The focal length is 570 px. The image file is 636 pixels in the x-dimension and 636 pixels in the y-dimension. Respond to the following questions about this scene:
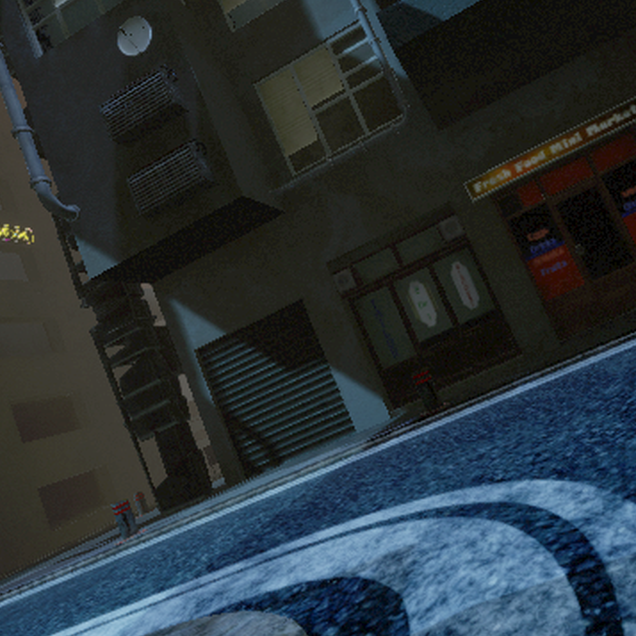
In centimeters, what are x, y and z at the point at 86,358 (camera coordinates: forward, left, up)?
(2431, 893, -154)

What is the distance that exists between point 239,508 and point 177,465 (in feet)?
15.3

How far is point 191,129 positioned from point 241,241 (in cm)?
217

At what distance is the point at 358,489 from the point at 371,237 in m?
5.98

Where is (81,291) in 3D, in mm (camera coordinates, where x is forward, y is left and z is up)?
(11688, 4419, 554)

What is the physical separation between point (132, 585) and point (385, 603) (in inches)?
133

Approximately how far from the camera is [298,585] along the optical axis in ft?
8.36

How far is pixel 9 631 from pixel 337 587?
4.22m

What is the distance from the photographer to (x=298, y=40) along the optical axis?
33.0 feet

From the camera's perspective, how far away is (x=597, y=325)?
828 cm

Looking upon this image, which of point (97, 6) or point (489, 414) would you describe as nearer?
point (489, 414)

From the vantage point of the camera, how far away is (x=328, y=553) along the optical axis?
9.15 feet

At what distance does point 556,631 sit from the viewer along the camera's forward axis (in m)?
1.19

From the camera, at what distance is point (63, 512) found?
21.4 meters

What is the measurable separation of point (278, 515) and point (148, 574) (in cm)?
110

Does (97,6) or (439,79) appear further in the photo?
(97,6)

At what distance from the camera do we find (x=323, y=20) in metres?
9.88

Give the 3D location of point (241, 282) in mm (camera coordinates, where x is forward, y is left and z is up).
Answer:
(10512, 1287, 667)

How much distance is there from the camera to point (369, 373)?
9.60 meters

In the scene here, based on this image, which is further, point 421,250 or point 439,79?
point 421,250

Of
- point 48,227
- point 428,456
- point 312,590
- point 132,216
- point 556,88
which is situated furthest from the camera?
point 48,227

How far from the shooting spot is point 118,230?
9.64 meters

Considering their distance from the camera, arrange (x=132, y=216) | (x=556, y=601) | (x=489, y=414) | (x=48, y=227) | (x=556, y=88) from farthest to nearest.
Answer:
(x=48, y=227) > (x=132, y=216) > (x=556, y=88) > (x=489, y=414) > (x=556, y=601)
